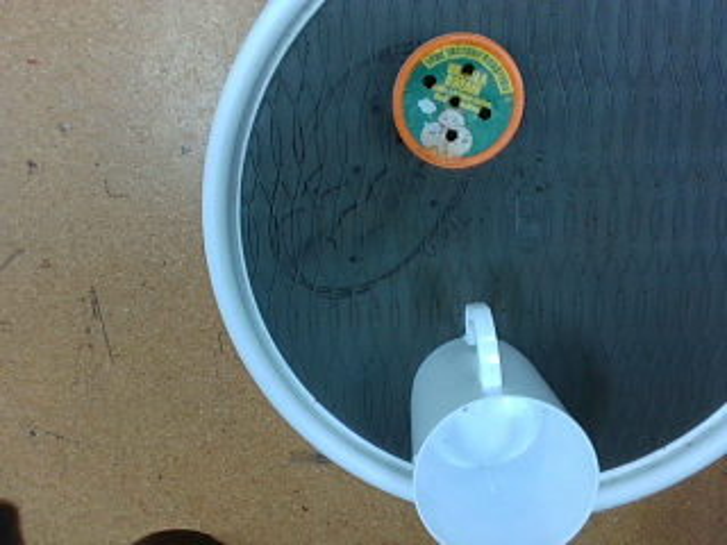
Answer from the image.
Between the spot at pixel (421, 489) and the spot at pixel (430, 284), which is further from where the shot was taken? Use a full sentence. From the camera's viewpoint, the farther of the spot at pixel (430, 284) and the spot at pixel (421, 489) is the spot at pixel (430, 284).
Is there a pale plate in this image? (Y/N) N
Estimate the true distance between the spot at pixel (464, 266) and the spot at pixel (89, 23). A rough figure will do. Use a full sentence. The spot at pixel (89, 23) lies at a distance from the spot at pixel (464, 266) of about 31 cm.
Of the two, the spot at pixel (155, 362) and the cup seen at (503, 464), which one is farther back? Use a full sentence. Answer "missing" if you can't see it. Given the spot at pixel (155, 362) and the cup seen at (503, 464), the farther one from the lens is the spot at pixel (155, 362).
